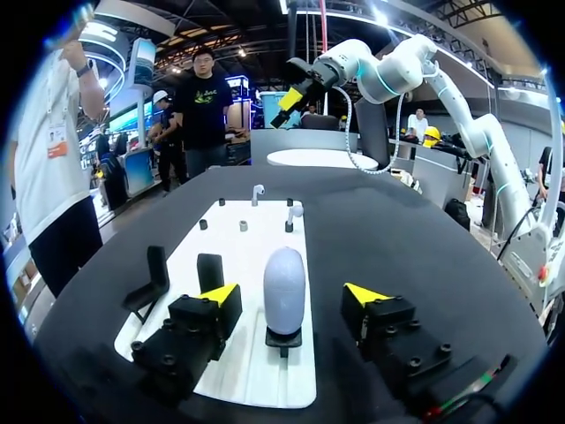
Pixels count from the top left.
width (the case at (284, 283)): 0.022 m.
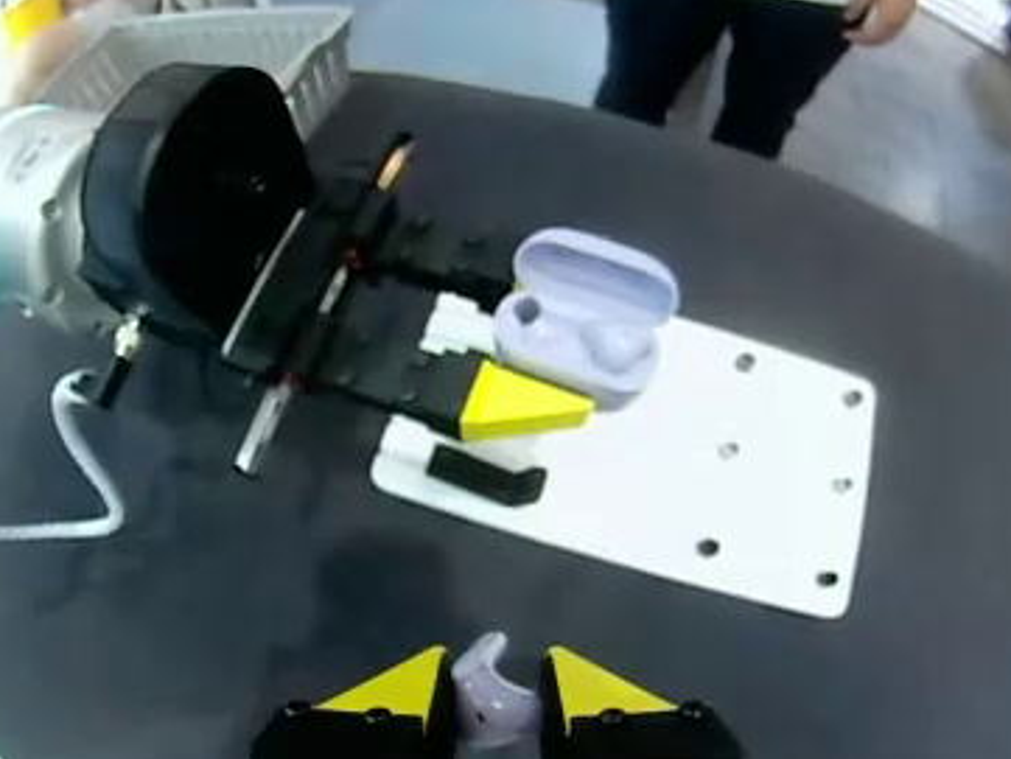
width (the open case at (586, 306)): 0.045 m.
